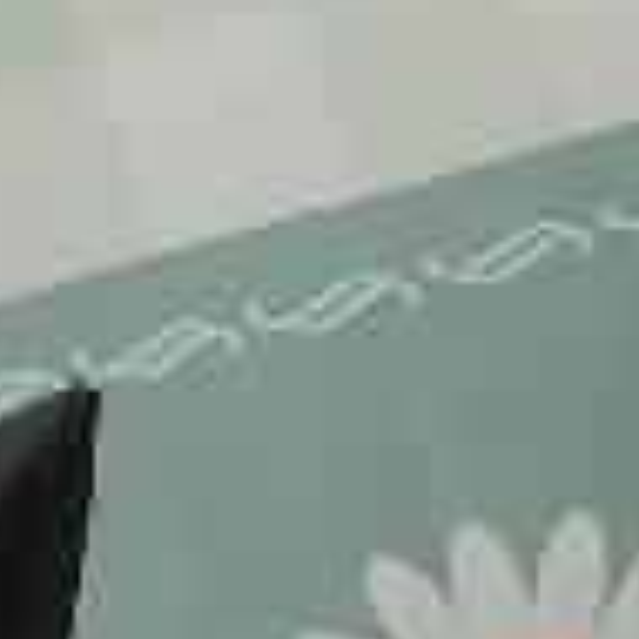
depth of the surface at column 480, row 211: 0.296 metres
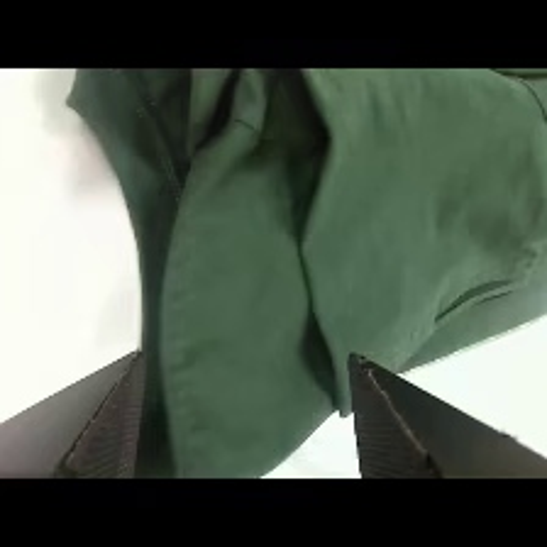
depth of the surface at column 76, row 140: 0.197 metres
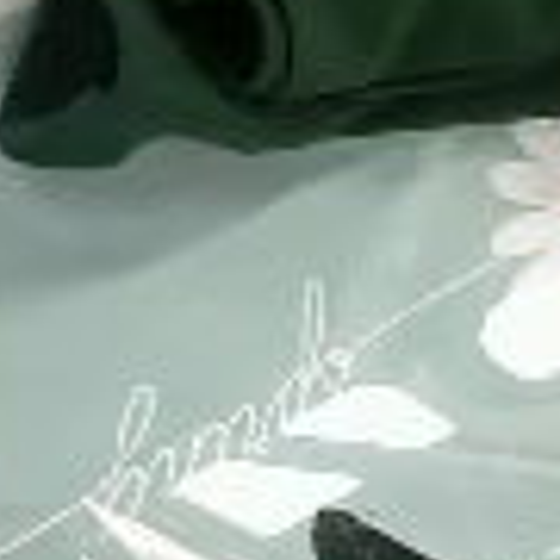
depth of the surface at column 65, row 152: 0.377 metres
